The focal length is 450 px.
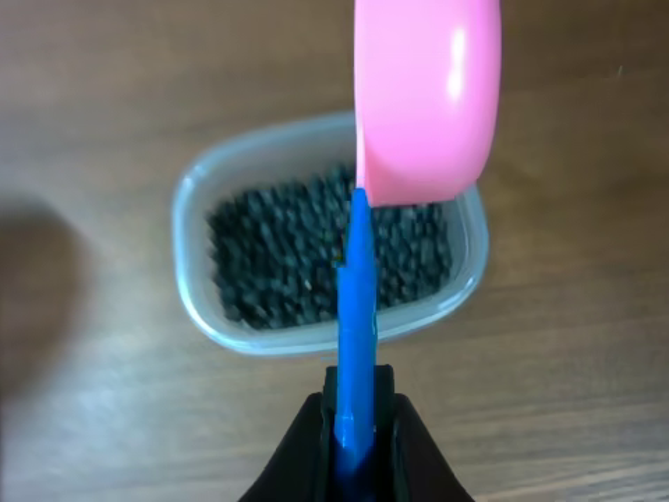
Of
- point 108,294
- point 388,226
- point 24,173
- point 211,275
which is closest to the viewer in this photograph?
point 211,275

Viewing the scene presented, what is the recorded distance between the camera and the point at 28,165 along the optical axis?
35.0 cm

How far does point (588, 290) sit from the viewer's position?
27.9cm

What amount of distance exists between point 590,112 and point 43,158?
0.402m

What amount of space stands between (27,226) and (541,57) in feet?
1.293

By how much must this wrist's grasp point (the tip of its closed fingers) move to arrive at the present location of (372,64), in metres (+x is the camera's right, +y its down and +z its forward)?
(0.004, -0.080, 0.014)

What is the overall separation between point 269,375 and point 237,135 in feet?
0.564

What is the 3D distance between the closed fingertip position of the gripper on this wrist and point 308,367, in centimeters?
19.9

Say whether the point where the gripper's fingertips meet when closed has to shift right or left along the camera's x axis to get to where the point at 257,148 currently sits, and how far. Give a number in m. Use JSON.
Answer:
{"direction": "left", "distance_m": 0.048}

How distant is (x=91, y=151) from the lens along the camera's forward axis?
1.137 ft

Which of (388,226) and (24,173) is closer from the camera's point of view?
(388,226)

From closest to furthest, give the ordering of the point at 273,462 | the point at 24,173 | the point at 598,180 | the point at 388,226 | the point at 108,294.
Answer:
the point at 273,462, the point at 388,226, the point at 598,180, the point at 108,294, the point at 24,173

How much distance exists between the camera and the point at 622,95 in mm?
307

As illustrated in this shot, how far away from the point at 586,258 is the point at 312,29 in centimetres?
26.0

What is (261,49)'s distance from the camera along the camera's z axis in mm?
350

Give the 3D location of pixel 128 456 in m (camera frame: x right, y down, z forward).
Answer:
(-0.129, 0.129, 0.290)

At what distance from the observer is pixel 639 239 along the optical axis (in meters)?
0.282

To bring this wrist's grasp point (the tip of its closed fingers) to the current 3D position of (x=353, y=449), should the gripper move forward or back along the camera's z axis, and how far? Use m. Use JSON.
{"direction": "back", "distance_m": 0.022}

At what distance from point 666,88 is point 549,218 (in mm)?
132

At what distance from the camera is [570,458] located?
0.258 m

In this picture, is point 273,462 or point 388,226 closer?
point 273,462

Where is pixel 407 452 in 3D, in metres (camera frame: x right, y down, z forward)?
(0.011, 0.030, 0.067)

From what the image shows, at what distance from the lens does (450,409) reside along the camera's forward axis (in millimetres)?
273

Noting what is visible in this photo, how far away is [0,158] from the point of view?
354 millimetres

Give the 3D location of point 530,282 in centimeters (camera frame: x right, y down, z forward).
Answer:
(12.7, 2.0, 28.4)

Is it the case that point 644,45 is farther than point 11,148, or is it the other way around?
point 11,148

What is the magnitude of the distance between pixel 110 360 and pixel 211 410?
7.7cm
